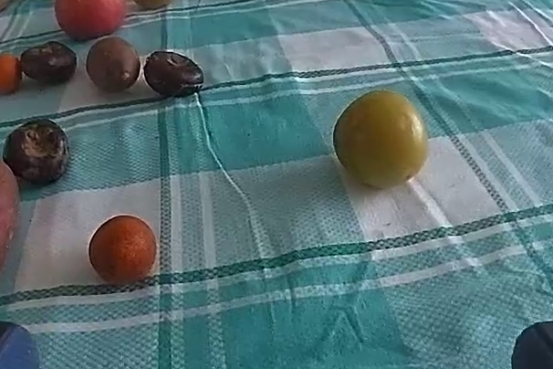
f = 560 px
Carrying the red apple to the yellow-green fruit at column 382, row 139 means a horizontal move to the right in the frame.
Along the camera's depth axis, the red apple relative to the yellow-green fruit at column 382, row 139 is farther.
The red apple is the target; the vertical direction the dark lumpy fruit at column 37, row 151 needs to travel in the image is up.
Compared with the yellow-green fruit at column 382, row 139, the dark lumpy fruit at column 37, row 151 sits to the left in the photo.
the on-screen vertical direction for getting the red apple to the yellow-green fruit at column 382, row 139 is down
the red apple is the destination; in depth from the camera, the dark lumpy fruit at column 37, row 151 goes farther
